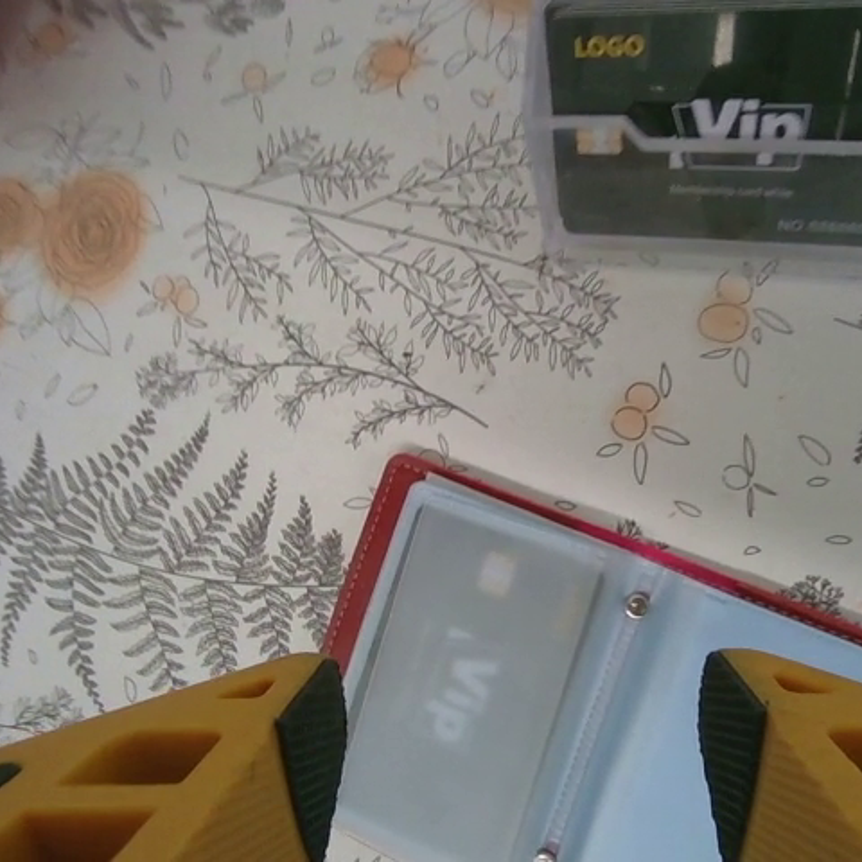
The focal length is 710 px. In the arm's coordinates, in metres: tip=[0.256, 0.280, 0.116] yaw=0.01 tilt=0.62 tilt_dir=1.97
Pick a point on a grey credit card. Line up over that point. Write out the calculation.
Grey credit card: at (483, 629)
Spot straight below the gripper: (616, 599)
Gap right in the image ≈ -0.034 m
Gap up in the image ≈ -0.008 m
Image right, in the arm's axes = (cos(yaw), sin(yaw)) = (cos(0.01), sin(0.01)) = (1.000, 0.010)
Image up, in the arm's axes = (-sin(yaw), cos(yaw)) = (-0.010, 1.000)
Move = gap right × image right + gap up × image up = -0.034 × (1.000, 0.010) + (-0.008) × (-0.010, 1.000) = (-0.034, -0.008) m
New position = tip + move = (0.256, 0.280) + (-0.034, -0.008) = (0.222, 0.272) m
Distance to move = √((-0.034)² + (-0.008)²) = 0.035 m
Lined up before the move (within 0.02 m)? 0.035 ≥ 0.02, so no
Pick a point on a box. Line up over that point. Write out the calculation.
Box: at (823, 135)
Spot straight below the gripper: (616, 599)
Gap right in the image ≈ 0.052 m
Gap up in the image ≈ 0.107 m
Image right, in the arm's axes = (cos(yaw), sin(yaw)) = (cos(0.01), sin(0.01)) = (1.000, 0.010)
Image up, in the arm's axes = (-sin(yaw), cos(yaw)) = (-0.010, 1.000)
Move = gap right × image right + gap up × image up = 0.052 × (1.000, 0.010) + 0.107 × (-0.010, 1.000) = (0.051, 0.108) m
New position = tip + move = (0.256, 0.280) + (0.051, 0.108) = (0.307, 0.388) m
Distance to move = √(0.051² + 0.108²) = 0.119 m
Lined up before the move (within 0.02 m)? 0.119 ≥ 0.02, so no
